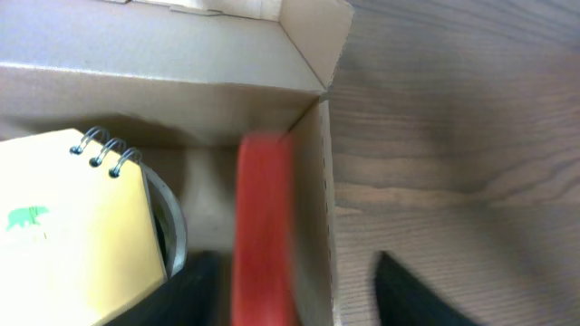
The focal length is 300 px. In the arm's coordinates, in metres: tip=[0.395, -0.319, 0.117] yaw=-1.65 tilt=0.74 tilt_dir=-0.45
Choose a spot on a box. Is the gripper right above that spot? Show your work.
Box: pixel (186, 76)
Spot straight below the gripper: (236, 247)
Gap right in the image ≈ -0.038 m
Gap up in the image ≈ 0.074 m
Image right, in the arm's axes = (cos(yaw), sin(yaw)) = (cos(-1.65), sin(-1.65)) = (-0.079, -0.997)
Image up, in the arm's axes = (-sin(yaw), cos(yaw)) = (0.997, -0.079)
Move = gap right × image right + gap up × image up = -0.038 × (-0.079, -0.997) + 0.074 × (0.997, -0.079) = (0.077, 0.032) m
Goal = tip + move = (0.395, -0.319) + (0.077, 0.032) = (0.472, -0.287) m
Distance to move = √(0.077² + 0.032²) = 0.083 m
Lined up (within 0.02 m)? 0.083 ≥ 0.02, so no
